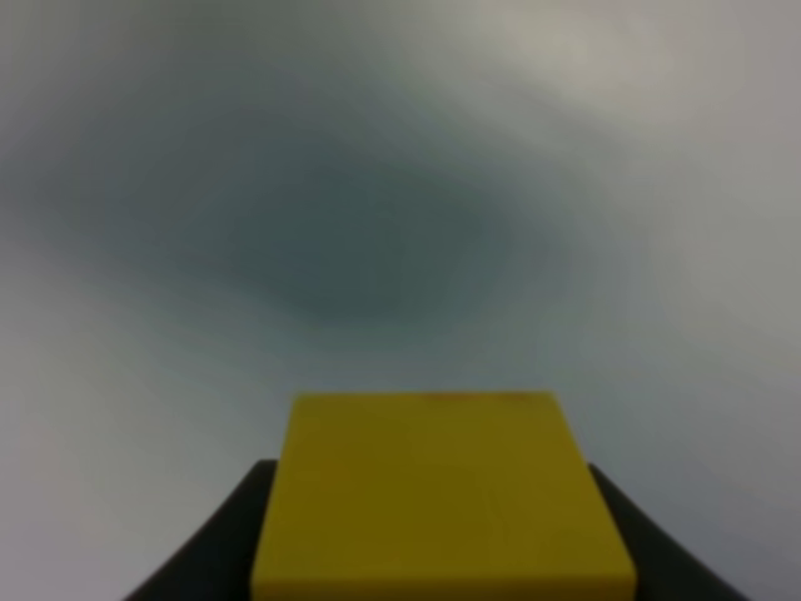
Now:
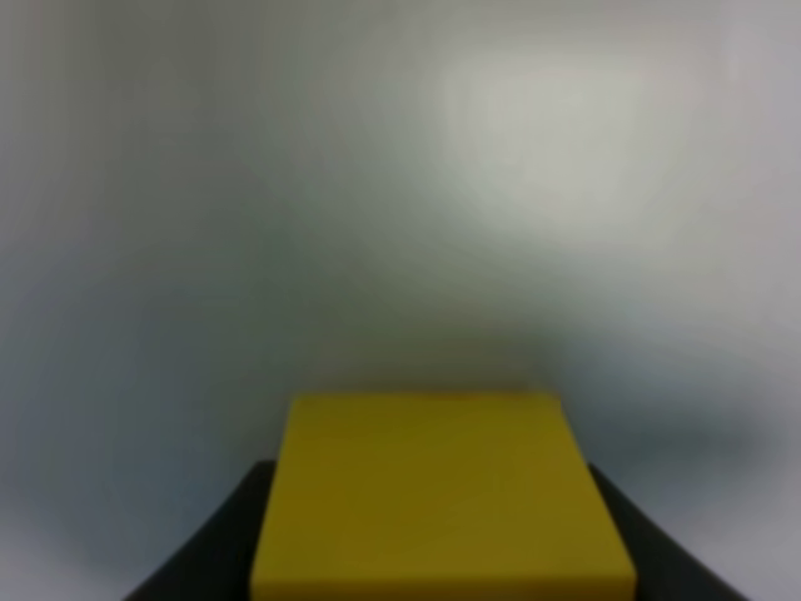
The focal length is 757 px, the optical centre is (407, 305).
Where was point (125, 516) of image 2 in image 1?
out of view
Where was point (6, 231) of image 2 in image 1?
out of view
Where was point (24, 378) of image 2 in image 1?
out of view
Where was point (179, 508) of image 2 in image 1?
out of view
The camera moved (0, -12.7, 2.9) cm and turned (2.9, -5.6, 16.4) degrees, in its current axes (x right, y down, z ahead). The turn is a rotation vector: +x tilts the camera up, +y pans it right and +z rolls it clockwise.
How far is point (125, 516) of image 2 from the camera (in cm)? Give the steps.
Match in image 1: out of view, so can't triangulate
Depth ≈ 13.8 cm
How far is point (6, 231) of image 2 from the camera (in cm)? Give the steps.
Match in image 1: out of view, so can't triangulate
Depth ≈ 12.0 cm
